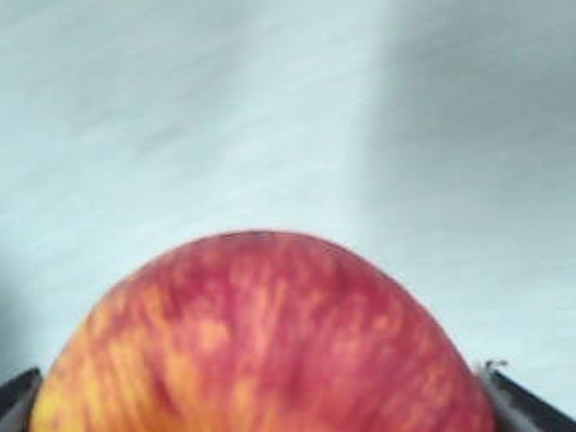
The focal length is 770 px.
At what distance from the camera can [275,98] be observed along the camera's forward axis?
0.26 m

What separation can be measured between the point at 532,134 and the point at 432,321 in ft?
0.49

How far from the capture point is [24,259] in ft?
0.90

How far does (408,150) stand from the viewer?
0.826 ft

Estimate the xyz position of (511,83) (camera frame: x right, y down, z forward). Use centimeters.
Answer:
(7.0, -4.1, 24.5)

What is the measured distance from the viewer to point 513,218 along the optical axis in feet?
0.81

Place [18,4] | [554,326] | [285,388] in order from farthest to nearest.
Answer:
[18,4]
[554,326]
[285,388]

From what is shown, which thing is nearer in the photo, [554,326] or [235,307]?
[235,307]

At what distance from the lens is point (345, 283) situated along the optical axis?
4.22 inches

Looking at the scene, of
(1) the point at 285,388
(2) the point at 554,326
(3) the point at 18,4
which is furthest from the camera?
(3) the point at 18,4

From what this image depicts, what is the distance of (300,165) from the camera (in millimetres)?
258

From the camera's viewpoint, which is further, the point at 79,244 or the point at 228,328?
the point at 79,244

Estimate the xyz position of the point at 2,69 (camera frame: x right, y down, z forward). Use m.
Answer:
(-0.100, -0.052, 0.272)

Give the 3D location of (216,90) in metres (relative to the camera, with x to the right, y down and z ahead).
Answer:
(-0.024, -0.042, 0.260)

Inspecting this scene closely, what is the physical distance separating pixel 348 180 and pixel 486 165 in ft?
0.14

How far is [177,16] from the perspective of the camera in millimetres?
261

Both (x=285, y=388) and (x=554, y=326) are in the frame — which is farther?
(x=554, y=326)

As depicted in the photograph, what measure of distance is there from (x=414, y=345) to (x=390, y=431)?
13mm

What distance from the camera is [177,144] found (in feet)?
0.86

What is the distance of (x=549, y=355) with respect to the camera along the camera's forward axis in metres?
0.25

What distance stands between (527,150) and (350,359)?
0.17 metres

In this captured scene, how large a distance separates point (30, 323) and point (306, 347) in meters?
0.20

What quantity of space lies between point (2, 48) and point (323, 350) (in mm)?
215
